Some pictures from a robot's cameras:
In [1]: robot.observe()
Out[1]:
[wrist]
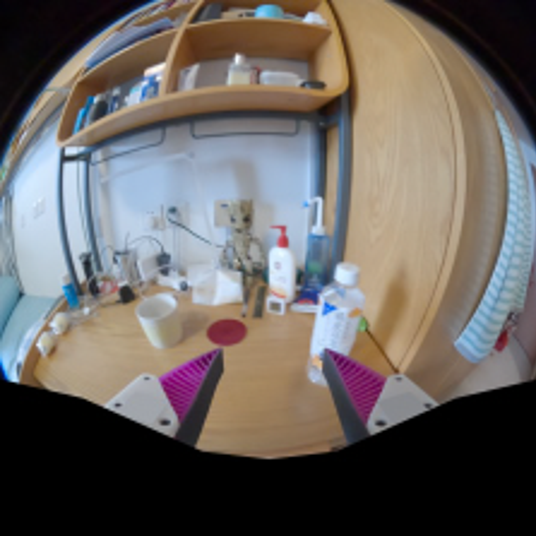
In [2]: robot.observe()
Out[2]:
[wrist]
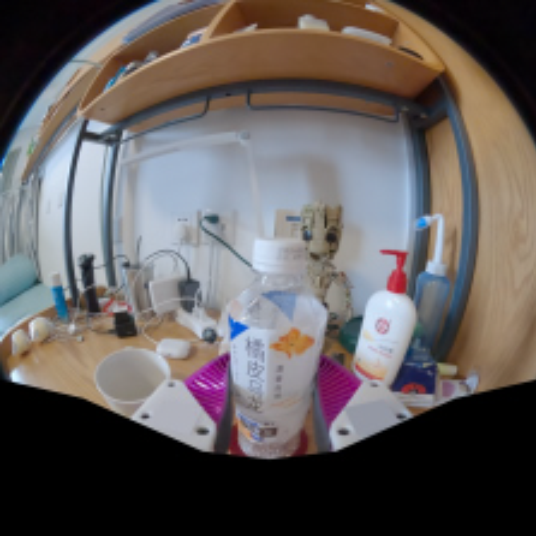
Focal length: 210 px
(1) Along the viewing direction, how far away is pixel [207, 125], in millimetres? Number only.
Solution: 425
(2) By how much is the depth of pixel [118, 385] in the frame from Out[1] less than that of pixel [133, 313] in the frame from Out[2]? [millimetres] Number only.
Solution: 103
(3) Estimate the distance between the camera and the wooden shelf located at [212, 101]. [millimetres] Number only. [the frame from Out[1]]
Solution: 375
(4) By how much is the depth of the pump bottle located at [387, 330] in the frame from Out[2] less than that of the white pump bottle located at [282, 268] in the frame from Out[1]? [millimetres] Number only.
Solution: 273
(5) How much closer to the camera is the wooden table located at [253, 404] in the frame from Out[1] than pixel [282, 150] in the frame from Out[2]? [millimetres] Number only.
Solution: 124
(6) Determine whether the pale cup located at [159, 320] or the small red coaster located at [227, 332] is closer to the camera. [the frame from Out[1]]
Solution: pale cup
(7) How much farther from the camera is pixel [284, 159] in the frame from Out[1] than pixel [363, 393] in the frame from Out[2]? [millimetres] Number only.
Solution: 513
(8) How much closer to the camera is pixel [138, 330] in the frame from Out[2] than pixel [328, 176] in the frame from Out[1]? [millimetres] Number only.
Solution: 215
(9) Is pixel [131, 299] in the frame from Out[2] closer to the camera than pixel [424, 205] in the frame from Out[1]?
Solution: No
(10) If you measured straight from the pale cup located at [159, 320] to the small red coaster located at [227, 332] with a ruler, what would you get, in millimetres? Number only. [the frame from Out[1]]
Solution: 155
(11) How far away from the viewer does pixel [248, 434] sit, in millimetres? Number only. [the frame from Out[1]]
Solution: 240
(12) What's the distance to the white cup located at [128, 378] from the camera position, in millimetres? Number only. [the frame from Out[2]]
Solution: 179
